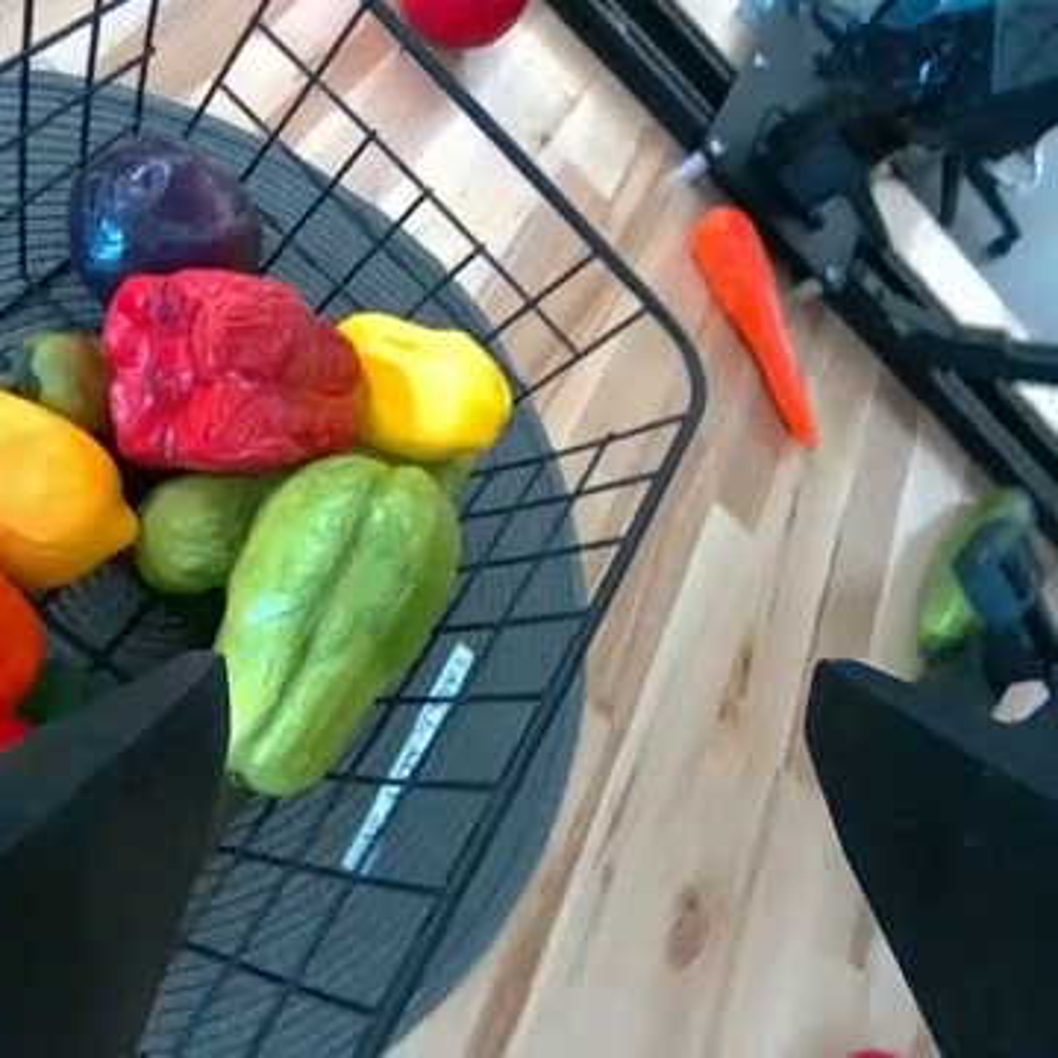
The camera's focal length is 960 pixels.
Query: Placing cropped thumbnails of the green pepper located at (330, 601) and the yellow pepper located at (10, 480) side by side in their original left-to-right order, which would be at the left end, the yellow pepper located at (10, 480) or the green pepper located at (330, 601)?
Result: the yellow pepper
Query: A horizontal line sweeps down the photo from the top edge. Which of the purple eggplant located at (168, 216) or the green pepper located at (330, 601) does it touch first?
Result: the purple eggplant
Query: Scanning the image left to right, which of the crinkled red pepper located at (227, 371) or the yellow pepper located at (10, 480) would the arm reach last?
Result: the crinkled red pepper
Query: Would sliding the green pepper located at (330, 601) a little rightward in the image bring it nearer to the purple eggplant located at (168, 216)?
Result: no
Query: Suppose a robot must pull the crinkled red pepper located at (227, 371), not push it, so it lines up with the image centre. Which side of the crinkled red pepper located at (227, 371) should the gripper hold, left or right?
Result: right
